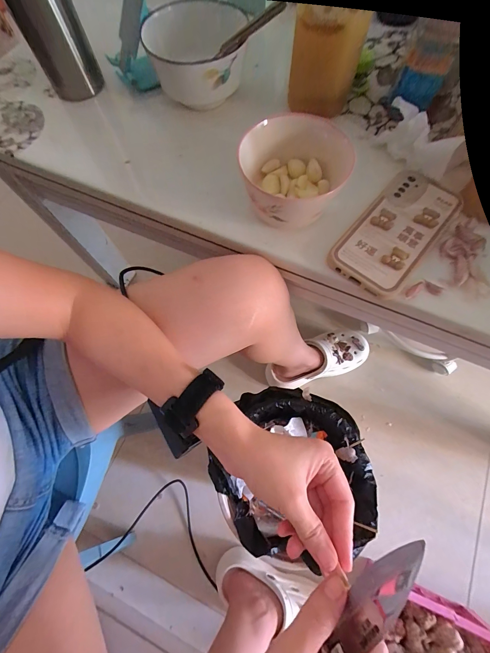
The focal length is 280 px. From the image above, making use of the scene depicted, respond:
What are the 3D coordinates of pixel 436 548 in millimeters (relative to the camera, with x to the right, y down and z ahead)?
(396, 461, 586)

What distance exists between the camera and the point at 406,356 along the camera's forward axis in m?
0.75

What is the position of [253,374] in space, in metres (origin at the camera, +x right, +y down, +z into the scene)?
(0.023, 0.130, 0.761)

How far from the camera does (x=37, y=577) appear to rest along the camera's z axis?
0.993ft

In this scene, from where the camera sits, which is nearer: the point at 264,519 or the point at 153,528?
the point at 264,519

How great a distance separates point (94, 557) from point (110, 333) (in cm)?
47.3

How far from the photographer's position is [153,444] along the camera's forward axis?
694 millimetres

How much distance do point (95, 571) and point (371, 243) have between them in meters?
0.81

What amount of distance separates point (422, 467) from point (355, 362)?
0.28 metres

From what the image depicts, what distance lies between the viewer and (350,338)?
2.228ft

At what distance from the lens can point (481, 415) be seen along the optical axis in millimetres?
695

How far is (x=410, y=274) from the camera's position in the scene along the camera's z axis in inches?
11.46

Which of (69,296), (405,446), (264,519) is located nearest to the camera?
(69,296)

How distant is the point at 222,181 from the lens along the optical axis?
0.38m

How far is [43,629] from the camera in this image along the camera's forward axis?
0.907 ft

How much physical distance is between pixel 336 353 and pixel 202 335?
17.45 inches

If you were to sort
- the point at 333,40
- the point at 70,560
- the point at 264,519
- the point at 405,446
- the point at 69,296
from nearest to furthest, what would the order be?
the point at 69,296, the point at 333,40, the point at 70,560, the point at 264,519, the point at 405,446

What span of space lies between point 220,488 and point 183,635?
406mm

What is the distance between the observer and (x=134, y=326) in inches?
10.59

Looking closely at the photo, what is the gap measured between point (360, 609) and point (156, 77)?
0.59 m

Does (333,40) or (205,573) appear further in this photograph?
(205,573)

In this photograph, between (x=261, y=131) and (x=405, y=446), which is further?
(x=405, y=446)

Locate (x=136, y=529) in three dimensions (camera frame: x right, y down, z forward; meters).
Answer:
(-0.239, 0.447, 0.620)
